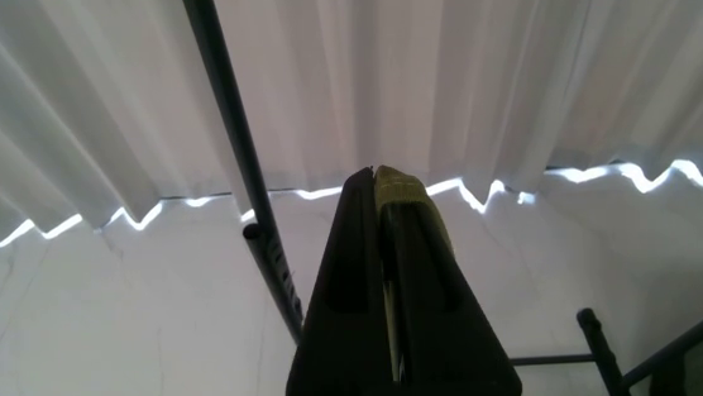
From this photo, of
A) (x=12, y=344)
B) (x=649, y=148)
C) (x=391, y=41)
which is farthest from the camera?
(x=649, y=148)

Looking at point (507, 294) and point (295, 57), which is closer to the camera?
point (295, 57)

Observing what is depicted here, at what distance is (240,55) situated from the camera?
1.05 metres

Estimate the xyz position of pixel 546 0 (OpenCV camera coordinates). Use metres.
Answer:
(0.449, -0.453, 0.945)

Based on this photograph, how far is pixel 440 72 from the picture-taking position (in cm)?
109.3

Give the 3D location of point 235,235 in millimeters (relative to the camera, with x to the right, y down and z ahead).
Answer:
(-387, 128, 1376)

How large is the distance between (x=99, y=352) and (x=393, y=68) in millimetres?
1145

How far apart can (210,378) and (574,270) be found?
1091 mm

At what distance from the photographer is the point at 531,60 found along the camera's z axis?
41.99 inches

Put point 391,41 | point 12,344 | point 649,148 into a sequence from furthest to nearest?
point 649,148 → point 12,344 → point 391,41

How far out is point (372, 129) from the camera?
1.23 m

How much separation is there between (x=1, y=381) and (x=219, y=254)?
2.195 feet

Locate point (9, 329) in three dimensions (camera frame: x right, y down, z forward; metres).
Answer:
(-1.029, 0.396, 1.205)

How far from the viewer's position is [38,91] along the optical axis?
1023 millimetres

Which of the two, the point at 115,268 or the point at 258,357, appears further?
the point at 115,268

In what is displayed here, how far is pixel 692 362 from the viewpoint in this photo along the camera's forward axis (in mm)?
865

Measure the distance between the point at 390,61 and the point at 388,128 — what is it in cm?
23.2

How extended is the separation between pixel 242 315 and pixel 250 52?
73.9cm

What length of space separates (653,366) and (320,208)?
3.218ft

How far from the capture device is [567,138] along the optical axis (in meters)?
1.33

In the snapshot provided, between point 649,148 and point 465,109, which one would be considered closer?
point 465,109

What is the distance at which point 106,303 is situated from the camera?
4.078 ft

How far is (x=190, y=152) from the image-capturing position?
1296mm
